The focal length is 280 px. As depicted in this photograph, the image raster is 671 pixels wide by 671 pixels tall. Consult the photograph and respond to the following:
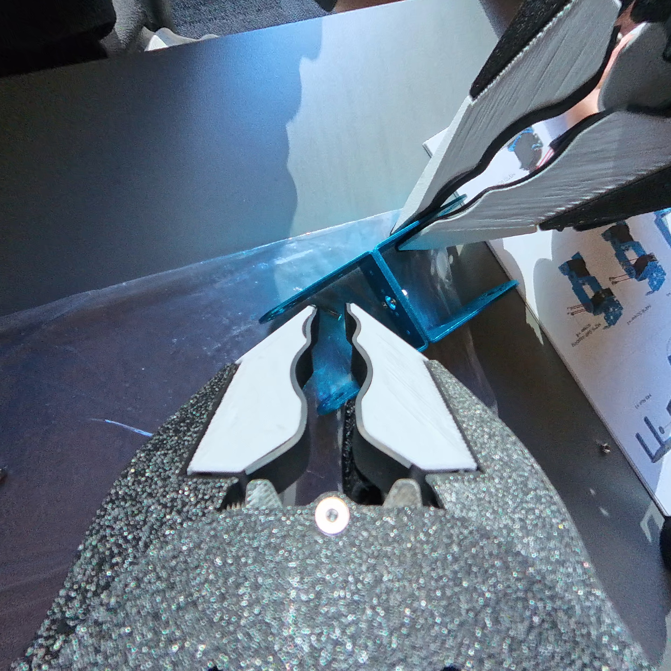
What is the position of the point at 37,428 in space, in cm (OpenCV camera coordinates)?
(-14.3, 4.5, 13.5)

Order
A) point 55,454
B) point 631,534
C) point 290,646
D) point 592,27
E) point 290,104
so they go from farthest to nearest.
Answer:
point 631,534, point 290,104, point 55,454, point 592,27, point 290,646

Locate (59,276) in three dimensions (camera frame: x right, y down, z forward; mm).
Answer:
(-136, -29, 139)

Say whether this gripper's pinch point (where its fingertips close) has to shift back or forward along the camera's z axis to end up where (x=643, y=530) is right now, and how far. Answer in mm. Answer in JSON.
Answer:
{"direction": "forward", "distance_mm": 31}

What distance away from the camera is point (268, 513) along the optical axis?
0.169 ft

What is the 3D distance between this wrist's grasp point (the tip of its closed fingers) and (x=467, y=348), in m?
0.085

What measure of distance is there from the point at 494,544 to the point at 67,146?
22.7cm

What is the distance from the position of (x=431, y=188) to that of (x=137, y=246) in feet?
0.488

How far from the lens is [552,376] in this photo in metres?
0.177

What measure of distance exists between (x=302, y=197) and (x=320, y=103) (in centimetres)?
5.6

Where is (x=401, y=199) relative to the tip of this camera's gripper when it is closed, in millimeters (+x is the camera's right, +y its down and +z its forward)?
(40, -66, 15)

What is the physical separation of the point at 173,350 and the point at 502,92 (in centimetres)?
18.2

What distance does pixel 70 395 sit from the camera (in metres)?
0.138

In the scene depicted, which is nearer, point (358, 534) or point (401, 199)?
point (358, 534)

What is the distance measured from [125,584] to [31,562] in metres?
0.158

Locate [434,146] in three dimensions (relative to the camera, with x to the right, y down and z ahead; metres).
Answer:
(0.060, -0.114, 0.170)

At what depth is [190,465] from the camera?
0.210 feet

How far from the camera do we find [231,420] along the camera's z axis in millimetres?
74

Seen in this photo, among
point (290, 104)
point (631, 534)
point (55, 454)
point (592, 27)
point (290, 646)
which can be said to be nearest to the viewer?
point (290, 646)

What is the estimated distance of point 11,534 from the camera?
13.2cm

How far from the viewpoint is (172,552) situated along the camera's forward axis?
0.047 meters

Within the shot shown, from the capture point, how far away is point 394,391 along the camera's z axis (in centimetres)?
8.3

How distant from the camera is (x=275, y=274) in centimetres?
15.4

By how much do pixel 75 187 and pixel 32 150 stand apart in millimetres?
26

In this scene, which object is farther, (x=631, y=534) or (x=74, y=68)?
(x=631, y=534)

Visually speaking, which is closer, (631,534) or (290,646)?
(290,646)

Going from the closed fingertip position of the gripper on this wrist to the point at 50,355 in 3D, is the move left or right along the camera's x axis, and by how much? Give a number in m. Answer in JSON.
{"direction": "left", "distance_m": 0.138}
